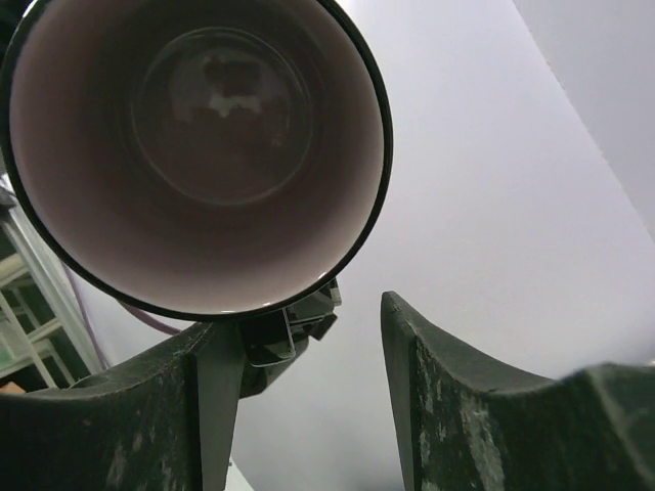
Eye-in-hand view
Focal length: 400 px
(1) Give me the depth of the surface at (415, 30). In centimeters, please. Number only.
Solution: 74.7
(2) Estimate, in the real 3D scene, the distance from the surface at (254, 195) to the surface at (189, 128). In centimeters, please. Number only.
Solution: 3.4
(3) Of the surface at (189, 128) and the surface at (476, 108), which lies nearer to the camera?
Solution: surface at (189, 128)
